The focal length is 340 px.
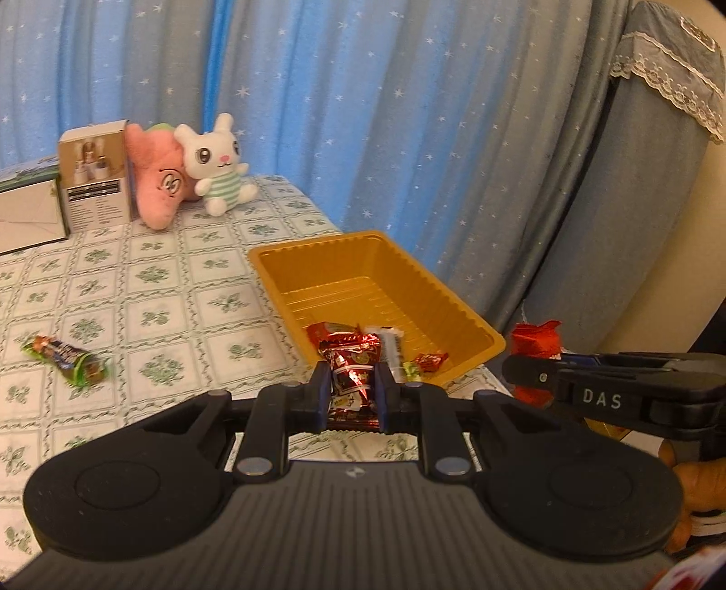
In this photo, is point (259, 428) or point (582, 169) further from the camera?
point (582, 169)

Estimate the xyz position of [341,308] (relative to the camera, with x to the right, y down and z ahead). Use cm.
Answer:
(-1.7, 2.9, 46.1)

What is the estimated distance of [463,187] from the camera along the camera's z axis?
1074 mm

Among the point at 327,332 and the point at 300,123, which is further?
the point at 300,123

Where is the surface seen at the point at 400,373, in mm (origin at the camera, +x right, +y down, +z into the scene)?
(49, 92, 353)

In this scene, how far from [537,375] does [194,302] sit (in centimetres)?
39.8

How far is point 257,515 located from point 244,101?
2.692ft

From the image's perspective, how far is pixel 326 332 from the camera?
1.231 feet

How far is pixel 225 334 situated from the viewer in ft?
1.254

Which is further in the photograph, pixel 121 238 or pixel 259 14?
pixel 259 14

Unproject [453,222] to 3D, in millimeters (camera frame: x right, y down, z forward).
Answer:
(350, -230, 1156)

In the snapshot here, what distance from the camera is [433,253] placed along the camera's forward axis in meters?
1.235

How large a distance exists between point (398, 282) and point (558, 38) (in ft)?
3.257

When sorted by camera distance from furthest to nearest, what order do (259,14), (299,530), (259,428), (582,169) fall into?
(582,169)
(259,14)
(259,428)
(299,530)

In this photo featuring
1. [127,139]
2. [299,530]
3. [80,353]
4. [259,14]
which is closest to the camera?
[299,530]

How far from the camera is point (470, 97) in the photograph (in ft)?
2.802

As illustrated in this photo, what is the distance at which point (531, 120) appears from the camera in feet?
2.918

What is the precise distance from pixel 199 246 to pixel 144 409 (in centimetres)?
30.2

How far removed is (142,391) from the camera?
29.1cm

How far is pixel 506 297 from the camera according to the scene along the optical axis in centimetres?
131.2

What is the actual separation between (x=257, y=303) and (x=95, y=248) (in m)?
0.326

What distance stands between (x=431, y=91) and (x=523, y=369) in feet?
2.801

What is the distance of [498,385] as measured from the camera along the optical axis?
387 millimetres
